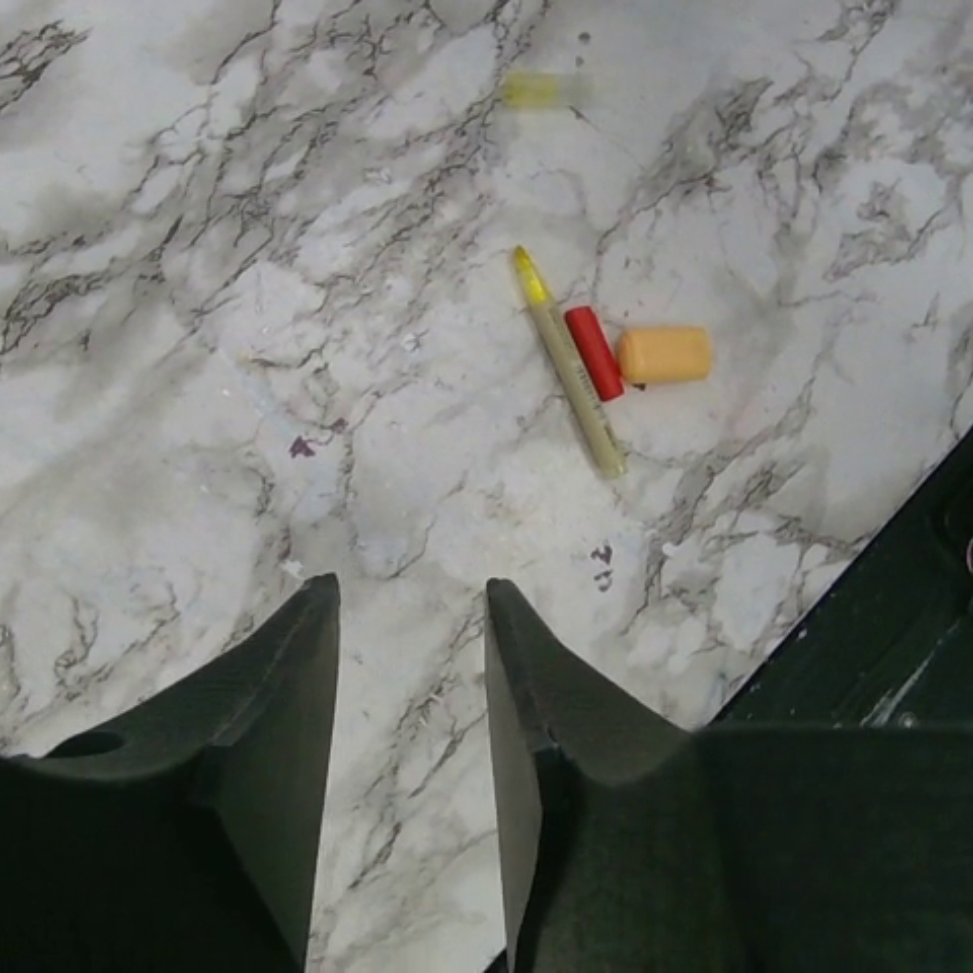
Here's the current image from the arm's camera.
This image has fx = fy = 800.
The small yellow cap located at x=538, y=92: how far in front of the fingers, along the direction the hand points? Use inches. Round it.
11 inches
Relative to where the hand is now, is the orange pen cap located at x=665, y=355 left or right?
right
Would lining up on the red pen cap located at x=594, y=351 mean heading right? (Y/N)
Y
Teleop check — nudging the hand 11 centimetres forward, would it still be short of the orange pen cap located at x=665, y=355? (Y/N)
Y
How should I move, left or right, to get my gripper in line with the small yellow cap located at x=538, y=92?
right
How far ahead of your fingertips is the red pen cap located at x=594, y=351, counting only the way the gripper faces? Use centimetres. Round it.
18 centimetres
